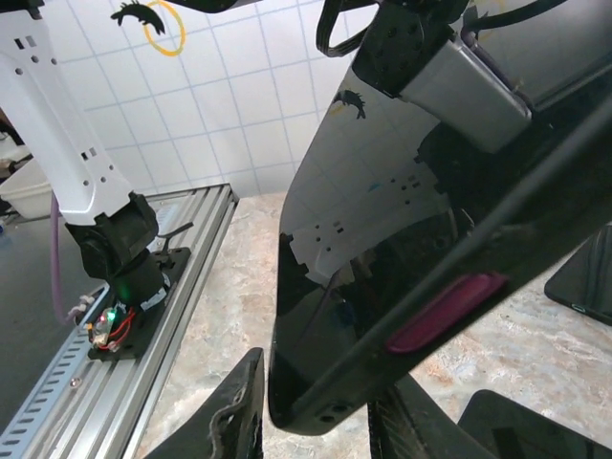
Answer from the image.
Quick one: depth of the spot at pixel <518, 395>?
Somewhere near 31.2 centimetres.
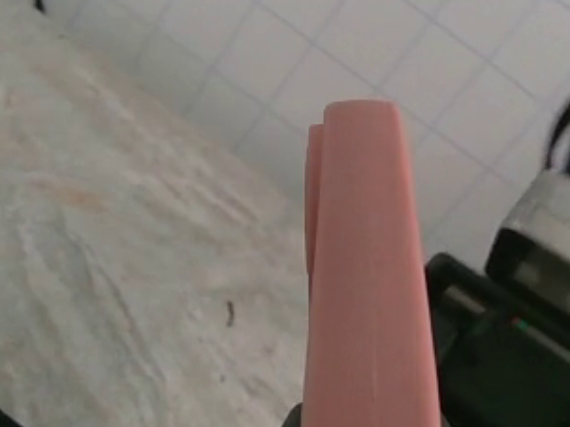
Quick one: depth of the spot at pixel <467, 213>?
Somewhere near 74.5 centimetres.
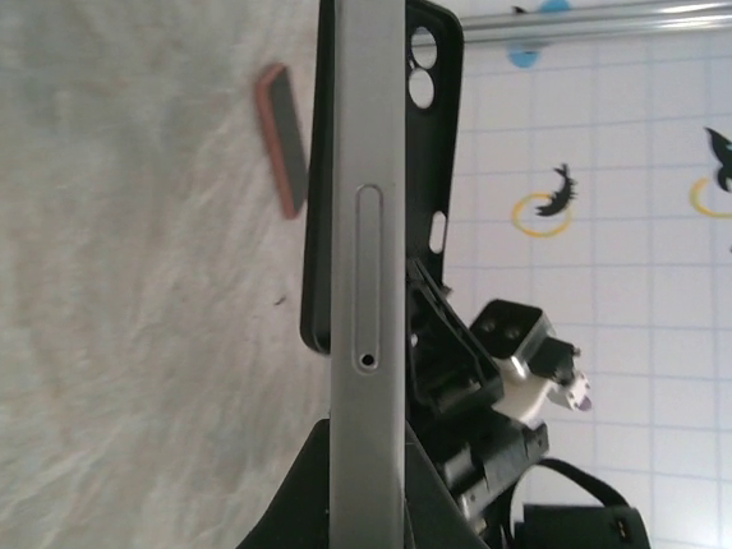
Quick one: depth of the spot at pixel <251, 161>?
Somewhere near 44.9 centimetres.
